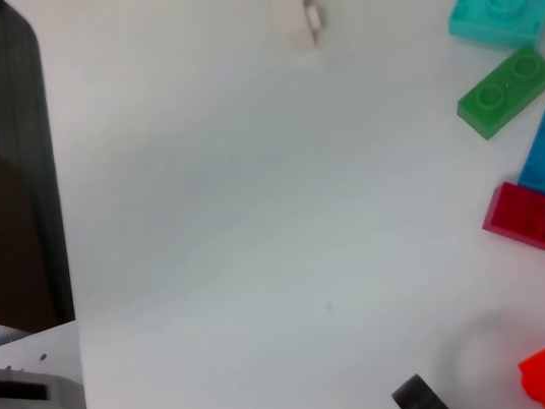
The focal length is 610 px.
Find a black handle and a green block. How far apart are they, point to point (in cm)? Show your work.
Black handle: pixel (415, 397), depth ≈ 19.0 cm
Green block: pixel (521, 78), depth ≈ 21.9 cm
Difference in the image plane ≈ 11.4 cm
Depth difference = 21.9 - 19.0 = 2.9 cm
Straight-line distance = √(difference in the image plane² + depth difference²) = √(11.4² + 2.9²) = 11.8 cm
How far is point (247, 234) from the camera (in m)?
0.246
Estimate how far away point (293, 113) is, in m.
0.254
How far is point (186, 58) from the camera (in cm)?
27.8
